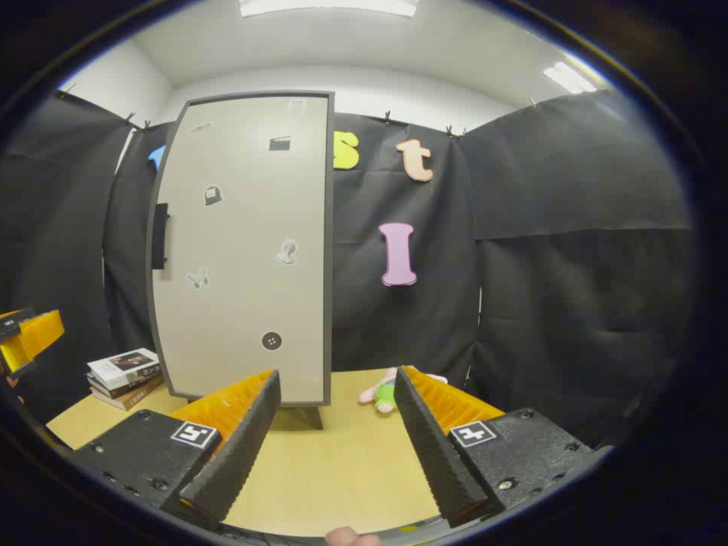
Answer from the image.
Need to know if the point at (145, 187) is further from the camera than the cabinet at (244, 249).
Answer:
Yes.
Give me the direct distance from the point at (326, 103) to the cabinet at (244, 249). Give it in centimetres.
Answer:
46.0 cm.
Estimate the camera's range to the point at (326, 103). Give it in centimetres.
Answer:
46.6 cm.
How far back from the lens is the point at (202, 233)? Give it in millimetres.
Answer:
399 mm.
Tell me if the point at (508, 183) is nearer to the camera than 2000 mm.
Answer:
Yes.
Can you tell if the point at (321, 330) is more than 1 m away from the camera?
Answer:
No.
